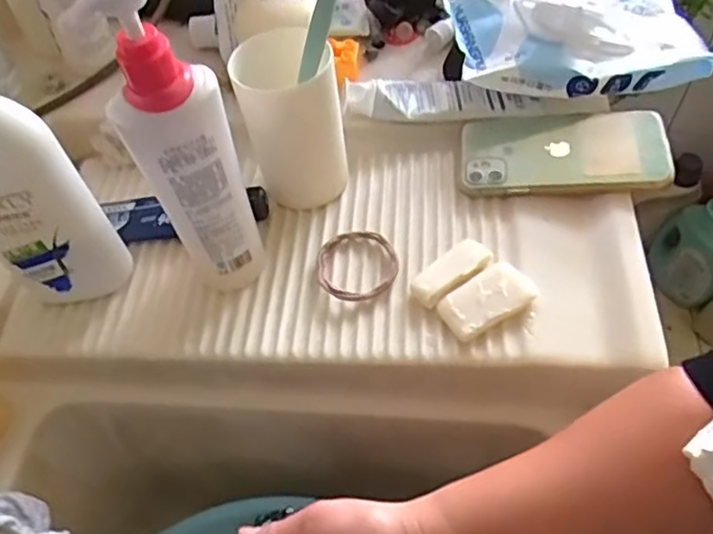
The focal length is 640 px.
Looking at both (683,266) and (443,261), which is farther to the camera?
(683,266)

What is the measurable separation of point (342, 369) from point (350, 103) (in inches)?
8.68

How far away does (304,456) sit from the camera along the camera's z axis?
0.50 meters

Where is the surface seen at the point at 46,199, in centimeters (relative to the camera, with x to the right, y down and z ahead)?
(-18.4, -4.0, 37.9)

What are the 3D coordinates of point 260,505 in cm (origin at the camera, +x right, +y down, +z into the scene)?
(-7.5, 18.5, 49.6)

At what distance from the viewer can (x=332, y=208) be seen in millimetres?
489

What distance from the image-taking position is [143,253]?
1.564 ft

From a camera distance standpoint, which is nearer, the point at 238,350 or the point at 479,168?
the point at 238,350

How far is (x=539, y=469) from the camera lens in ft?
1.03

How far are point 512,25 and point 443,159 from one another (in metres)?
0.12

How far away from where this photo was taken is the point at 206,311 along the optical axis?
44.4cm

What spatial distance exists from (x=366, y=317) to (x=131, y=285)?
0.569ft

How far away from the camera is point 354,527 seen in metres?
0.33

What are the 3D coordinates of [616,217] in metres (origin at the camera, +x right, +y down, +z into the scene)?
(0.184, -0.035, 0.450)

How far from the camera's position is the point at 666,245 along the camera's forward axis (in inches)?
63.63

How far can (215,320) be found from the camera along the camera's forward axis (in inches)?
17.24

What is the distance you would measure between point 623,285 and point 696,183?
1249 mm

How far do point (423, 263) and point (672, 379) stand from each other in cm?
18.1

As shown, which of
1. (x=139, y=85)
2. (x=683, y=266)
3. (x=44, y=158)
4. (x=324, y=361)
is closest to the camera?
(x=139, y=85)

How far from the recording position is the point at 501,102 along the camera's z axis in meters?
0.52

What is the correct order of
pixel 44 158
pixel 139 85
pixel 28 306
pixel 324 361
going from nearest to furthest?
1. pixel 139 85
2. pixel 44 158
3. pixel 324 361
4. pixel 28 306

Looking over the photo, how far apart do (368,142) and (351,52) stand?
7.6 centimetres
